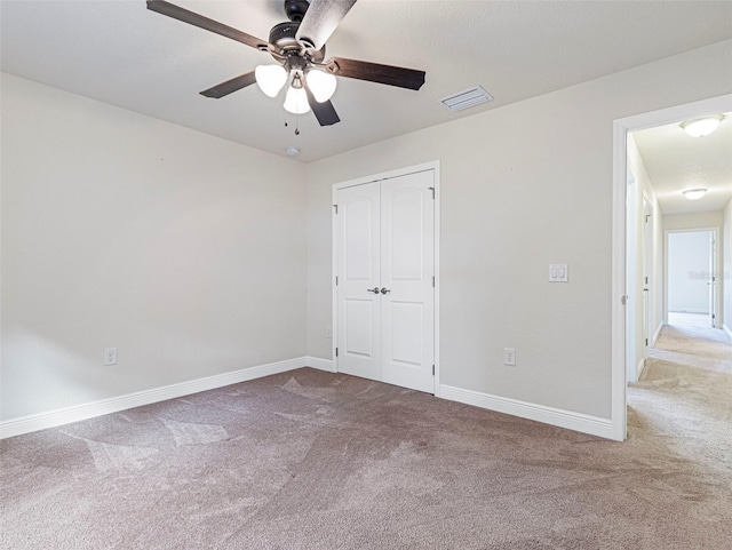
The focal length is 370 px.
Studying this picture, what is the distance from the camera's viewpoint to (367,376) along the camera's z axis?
3898 mm

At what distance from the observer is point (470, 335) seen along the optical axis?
124 inches

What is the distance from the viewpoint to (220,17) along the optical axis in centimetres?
193

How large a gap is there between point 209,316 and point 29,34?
7.56 ft

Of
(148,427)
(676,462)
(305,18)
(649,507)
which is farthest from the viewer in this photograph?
(148,427)

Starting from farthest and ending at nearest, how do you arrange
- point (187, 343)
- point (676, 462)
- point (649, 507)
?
point (187, 343), point (676, 462), point (649, 507)

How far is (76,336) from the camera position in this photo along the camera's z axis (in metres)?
2.77

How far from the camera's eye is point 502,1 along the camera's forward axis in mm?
1805

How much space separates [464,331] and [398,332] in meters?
0.71

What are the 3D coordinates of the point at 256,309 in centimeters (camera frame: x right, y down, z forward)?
(-116, 36, 396)

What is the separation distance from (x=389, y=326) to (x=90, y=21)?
3.07 meters

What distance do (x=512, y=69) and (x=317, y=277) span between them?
9.35 feet

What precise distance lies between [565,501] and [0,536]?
8.13 feet

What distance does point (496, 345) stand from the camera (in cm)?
300

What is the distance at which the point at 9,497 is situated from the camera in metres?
1.81

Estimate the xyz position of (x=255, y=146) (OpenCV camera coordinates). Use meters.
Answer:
(-1.15, -1.33, 3.87)

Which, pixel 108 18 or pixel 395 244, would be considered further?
pixel 395 244

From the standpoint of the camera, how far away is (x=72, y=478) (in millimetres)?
1983

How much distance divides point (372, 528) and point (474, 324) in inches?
74.2

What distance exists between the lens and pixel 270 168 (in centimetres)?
409

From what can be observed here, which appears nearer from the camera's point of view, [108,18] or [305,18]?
[305,18]

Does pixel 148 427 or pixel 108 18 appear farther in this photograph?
pixel 148 427

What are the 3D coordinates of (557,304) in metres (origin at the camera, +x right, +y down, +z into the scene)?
(1.40, 0.22, 2.72)
